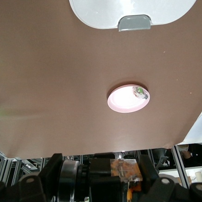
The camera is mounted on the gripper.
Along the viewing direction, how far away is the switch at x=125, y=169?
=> 14.0 centimeters
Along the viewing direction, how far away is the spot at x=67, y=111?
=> 84.0 centimeters
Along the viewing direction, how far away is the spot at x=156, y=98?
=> 79.1 centimeters
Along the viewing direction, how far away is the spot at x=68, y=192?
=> 12.9 centimeters
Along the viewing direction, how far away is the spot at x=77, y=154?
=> 125.7 centimeters
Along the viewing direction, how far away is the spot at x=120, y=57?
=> 60.3 centimeters
